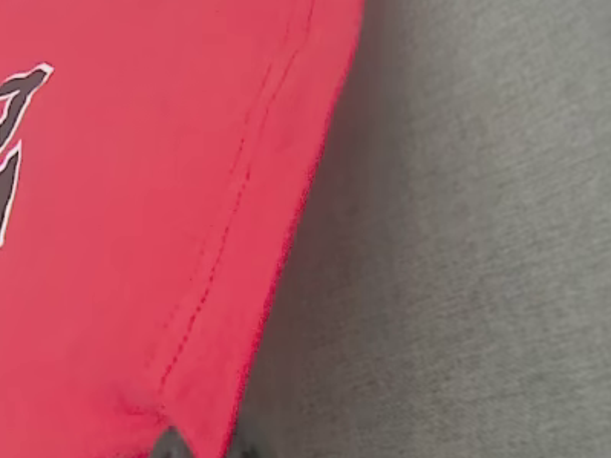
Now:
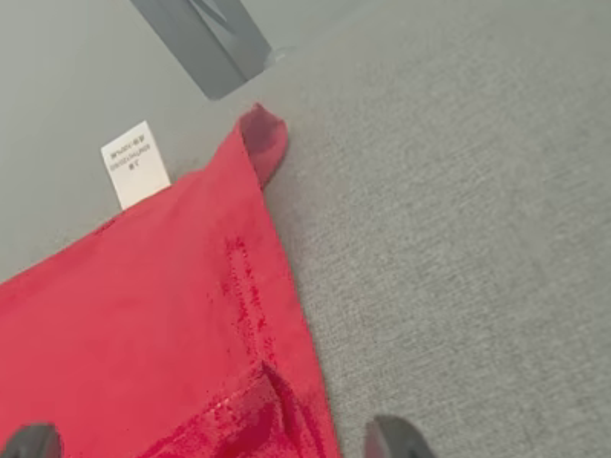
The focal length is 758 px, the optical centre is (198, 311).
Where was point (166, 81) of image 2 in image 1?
out of view
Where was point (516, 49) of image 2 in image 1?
out of view
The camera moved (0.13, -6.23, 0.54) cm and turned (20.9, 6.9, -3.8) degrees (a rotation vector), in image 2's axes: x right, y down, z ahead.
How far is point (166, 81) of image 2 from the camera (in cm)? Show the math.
In image 1: out of view, so can't triangulate
Depth ≈ 65.8 cm
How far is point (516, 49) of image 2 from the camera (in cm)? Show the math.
In image 1: out of view, so can't triangulate
Depth ≈ 28.0 cm
